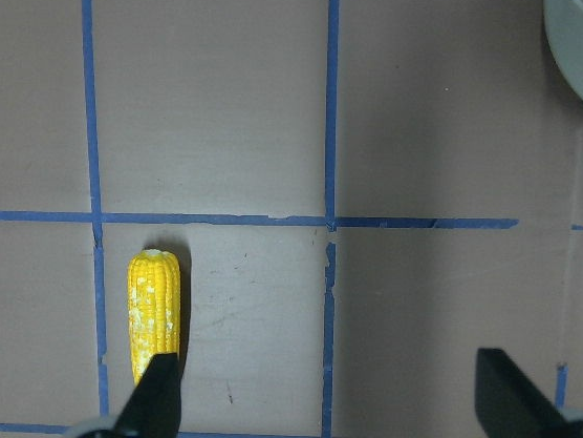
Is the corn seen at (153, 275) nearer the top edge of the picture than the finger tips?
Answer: yes
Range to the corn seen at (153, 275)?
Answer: 45.6 cm
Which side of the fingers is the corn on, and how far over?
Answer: 13.9 cm left
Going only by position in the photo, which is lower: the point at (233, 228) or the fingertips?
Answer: the fingertips
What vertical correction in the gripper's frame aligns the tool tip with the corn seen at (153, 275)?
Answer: 5.8 cm down
